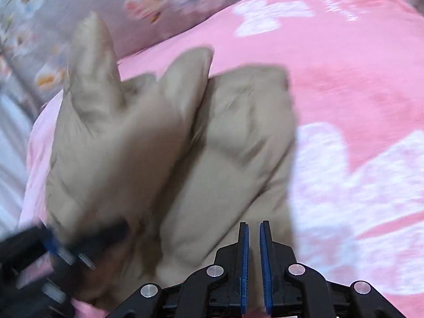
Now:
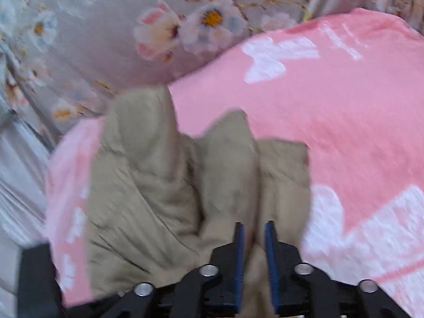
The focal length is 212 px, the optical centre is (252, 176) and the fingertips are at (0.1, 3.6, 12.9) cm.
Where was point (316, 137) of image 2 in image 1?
[312, 79]
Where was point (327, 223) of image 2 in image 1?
[329, 160]
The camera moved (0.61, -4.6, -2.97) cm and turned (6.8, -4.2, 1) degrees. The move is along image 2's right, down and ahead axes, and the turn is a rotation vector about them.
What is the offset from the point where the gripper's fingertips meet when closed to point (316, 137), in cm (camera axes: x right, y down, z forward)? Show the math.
Same point in image 1: (312, 79)
Lens distortion: too large to triangulate
Depth ≈ 30.5 cm
Right of the camera ≈ 9.5 cm
Down from the camera ≈ -5.8 cm
Offset = (right, down, depth) - fingertips = (9.5, -5.8, 30.5) - (0.1, 3.6, 12.9) = (9.4, -9.4, 17.6) cm
Would the fingertips close on that exact spot? no
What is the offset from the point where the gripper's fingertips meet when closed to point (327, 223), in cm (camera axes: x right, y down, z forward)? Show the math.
Same point in image 1: (329, 160)
Lens distortion: too large to triangulate
Depth ≈ 22.2 cm
Right of the camera ≈ 8.3 cm
Down from the camera ≈ 5.2 cm
Offset = (right, down, depth) - fingertips = (8.3, 5.2, 22.2) - (0.1, 3.6, 12.9) = (8.2, 1.6, 9.3) cm
Would the fingertips close on that exact spot? no
